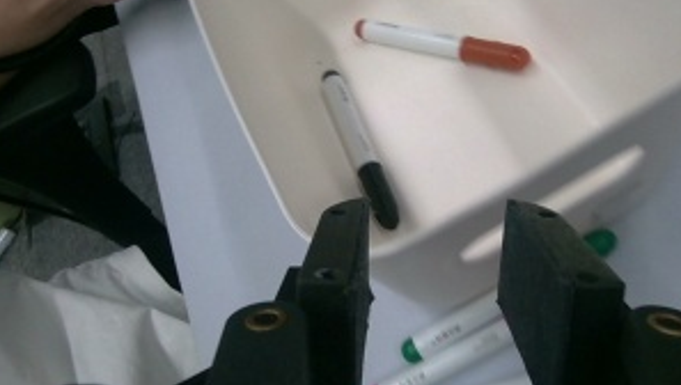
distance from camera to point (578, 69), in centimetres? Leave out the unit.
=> 30.5
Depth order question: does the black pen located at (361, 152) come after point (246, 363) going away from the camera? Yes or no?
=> Yes
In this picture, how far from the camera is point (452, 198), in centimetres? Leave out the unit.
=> 31.0
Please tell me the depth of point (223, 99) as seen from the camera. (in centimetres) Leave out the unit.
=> 42.5
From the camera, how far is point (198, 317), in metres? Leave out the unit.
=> 0.354
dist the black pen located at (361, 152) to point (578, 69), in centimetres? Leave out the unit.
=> 14.8
